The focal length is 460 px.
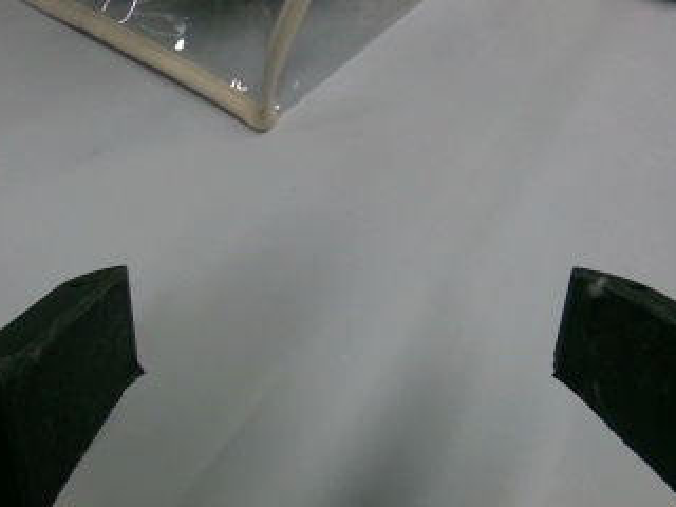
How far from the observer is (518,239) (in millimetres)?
189

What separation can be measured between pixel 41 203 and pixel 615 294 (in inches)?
6.81

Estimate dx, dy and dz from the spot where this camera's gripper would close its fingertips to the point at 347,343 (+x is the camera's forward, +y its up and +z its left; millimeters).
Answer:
(36, -23, -1)

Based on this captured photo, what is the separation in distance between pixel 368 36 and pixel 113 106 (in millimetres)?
143

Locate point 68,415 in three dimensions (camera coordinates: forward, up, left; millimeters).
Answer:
(69, -26, 43)

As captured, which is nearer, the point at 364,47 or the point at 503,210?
the point at 503,210

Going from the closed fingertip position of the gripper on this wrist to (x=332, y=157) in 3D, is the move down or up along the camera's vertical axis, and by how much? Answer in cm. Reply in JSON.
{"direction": "up", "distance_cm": 4.8}

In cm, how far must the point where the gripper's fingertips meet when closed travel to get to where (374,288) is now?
5.2

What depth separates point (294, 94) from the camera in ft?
0.709

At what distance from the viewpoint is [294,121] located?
20.6 cm

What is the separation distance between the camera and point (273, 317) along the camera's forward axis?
149mm

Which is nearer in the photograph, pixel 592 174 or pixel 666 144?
pixel 592 174

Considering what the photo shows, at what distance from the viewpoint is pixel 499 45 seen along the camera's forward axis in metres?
0.274

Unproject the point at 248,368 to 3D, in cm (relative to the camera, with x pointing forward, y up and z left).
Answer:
(13.8, -3.5, 2.8)

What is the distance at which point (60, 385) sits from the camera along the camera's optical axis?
0.218 ft

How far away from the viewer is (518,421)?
145mm

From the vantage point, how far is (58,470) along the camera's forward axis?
2.62 inches

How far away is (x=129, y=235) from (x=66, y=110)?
0.074m

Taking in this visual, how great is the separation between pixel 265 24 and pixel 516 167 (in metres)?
0.150

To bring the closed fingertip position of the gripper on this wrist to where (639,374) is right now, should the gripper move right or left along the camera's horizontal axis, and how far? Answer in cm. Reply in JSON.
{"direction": "right", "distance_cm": 4.2}

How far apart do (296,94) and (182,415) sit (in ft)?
0.503

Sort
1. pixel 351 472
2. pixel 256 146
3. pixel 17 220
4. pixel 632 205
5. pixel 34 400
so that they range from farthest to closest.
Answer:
pixel 632 205
pixel 256 146
pixel 17 220
pixel 351 472
pixel 34 400

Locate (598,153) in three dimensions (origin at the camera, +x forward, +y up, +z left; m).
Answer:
(0.231, 0.049, -0.126)

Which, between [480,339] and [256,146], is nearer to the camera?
[480,339]

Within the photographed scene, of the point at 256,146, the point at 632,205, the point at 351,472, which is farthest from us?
the point at 632,205

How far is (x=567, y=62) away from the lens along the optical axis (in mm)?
275

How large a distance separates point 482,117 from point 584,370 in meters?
0.177
